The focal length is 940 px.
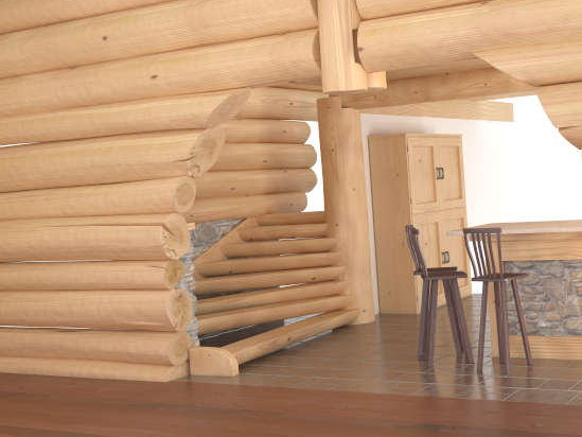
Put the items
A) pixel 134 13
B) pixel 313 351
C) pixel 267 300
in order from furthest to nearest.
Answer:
1. pixel 267 300
2. pixel 313 351
3. pixel 134 13

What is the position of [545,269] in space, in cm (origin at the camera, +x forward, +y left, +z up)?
(886, -244, -50)

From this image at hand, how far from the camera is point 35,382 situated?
9882mm

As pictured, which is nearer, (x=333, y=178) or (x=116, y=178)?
(x=116, y=178)

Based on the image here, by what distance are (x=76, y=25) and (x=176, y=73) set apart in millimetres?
1436

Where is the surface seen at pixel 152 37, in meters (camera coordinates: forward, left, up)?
(9.22, 1.34, 1.75)

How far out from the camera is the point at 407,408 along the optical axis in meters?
7.42

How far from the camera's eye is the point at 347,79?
7.93 meters

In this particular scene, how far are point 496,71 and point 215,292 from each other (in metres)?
4.22

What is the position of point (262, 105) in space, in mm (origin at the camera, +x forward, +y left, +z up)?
(12623, 377, 1511)

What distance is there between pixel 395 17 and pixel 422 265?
250cm

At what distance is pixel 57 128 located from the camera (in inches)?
396

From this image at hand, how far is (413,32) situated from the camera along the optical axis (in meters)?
7.59

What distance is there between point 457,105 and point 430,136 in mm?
2422

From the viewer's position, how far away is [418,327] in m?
11.3

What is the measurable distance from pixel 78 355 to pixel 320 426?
381 cm

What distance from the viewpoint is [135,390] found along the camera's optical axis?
29.6 feet

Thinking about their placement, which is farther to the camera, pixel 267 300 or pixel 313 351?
pixel 267 300

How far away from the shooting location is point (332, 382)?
864 cm

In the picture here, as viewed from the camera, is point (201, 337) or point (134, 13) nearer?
point (134, 13)

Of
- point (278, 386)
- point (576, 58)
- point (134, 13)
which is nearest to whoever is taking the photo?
point (576, 58)

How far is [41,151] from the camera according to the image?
1025 cm

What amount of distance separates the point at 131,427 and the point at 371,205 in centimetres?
590
